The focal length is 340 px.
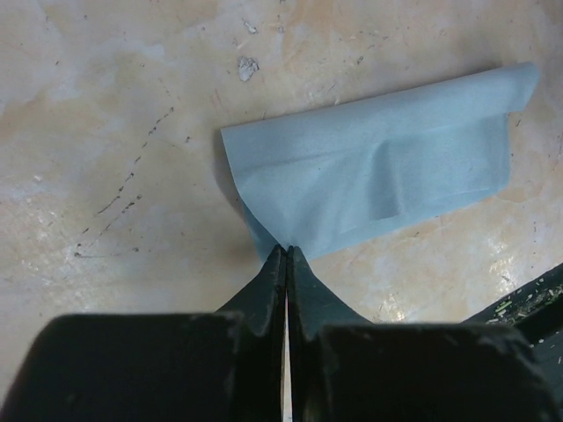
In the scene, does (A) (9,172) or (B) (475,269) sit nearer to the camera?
(A) (9,172)

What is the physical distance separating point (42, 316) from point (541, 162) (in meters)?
0.245

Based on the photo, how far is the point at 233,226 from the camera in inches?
5.71

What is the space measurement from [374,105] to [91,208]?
12.0cm

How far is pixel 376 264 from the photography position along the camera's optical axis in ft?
0.551

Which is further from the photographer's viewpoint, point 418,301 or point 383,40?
point 418,301

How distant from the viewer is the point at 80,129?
4.82 inches

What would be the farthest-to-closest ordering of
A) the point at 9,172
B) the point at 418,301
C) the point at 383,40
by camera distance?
the point at 418,301, the point at 383,40, the point at 9,172

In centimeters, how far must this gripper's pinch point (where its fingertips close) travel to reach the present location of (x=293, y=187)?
3.0

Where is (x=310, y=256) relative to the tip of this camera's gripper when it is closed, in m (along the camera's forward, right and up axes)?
(0.006, 0.010, -0.001)

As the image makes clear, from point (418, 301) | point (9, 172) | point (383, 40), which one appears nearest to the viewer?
point (9, 172)

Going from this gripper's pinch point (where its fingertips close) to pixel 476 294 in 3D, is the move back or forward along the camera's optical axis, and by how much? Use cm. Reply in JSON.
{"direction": "forward", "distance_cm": 4.0}

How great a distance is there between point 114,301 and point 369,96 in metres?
0.137

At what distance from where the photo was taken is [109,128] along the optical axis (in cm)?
12.5

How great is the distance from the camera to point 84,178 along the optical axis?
12.6cm

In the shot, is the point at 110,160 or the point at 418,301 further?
the point at 418,301

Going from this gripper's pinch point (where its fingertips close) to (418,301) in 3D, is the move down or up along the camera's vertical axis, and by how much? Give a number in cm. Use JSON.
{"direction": "down", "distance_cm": 2.8}

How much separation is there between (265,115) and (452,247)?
0.387 ft

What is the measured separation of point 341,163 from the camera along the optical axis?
0.148m

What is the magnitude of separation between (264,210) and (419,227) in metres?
0.079

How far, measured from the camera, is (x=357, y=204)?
15.5cm

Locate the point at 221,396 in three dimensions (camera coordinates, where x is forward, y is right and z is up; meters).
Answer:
(0.030, -0.006, -0.016)

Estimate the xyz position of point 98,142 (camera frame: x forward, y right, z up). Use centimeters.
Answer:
(12.5, -6.9, 2.5)

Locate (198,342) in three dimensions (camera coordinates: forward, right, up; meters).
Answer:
(0.032, -0.008, -0.012)

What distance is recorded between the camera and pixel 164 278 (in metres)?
0.142

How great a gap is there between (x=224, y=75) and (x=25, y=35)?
0.066 m

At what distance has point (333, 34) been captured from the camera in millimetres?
138
